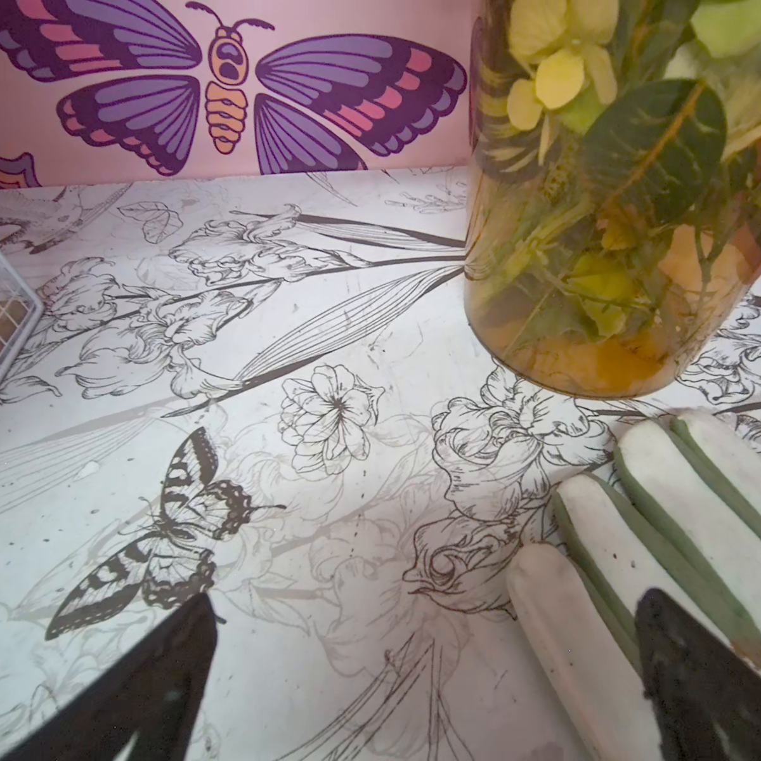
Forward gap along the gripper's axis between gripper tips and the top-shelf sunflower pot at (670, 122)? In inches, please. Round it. 3 in forward.
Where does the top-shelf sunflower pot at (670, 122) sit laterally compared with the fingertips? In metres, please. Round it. Probably 0.07 m right.
